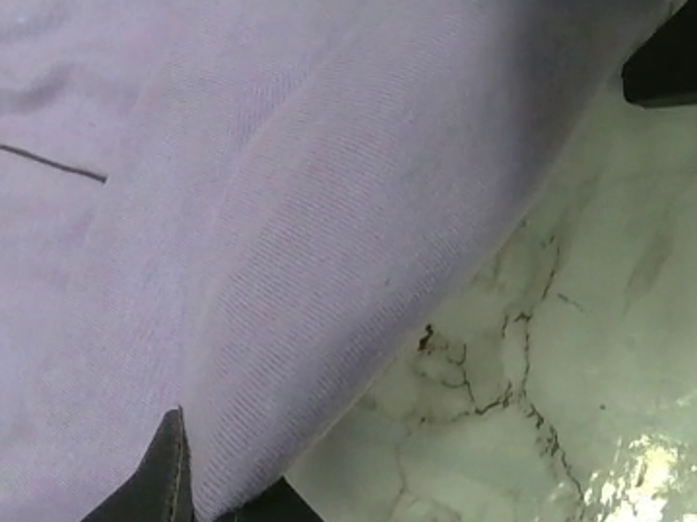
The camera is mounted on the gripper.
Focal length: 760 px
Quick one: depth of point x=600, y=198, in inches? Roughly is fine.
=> about 8 in
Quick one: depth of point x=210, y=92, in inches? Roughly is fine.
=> about 7 in
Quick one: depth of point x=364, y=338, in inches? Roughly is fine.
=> about 4 in
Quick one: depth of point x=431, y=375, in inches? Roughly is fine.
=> about 8 in
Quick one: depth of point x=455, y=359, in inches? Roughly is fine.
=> about 8 in
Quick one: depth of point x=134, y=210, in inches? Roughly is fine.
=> about 7 in
